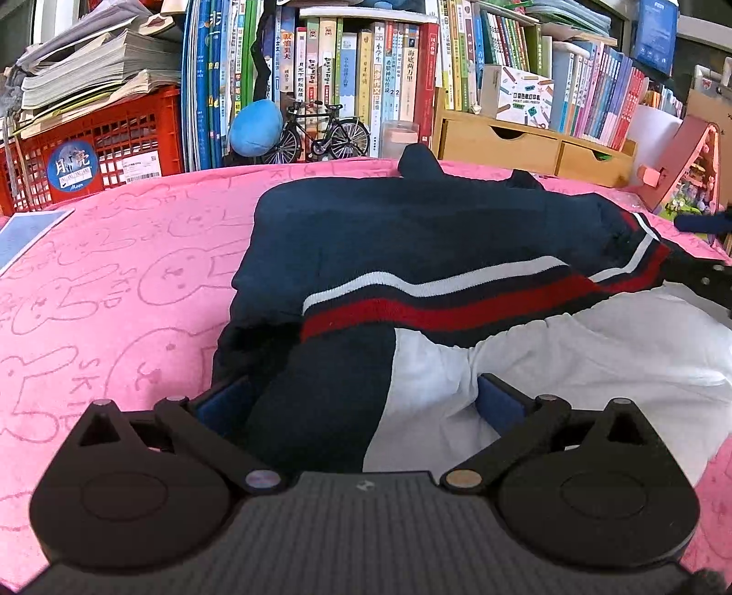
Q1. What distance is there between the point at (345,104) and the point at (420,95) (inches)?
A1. About 4.5in, straight-line.

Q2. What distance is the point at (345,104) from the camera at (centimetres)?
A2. The camera is 45.7cm from the point at (345,104).

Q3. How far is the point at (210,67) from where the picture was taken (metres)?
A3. About 0.332m from the camera.

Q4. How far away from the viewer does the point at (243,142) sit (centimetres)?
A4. Roughly 37.7cm from the viewpoint.

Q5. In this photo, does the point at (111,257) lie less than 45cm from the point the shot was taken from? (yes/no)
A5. Yes.

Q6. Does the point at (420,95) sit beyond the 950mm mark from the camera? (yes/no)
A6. No.

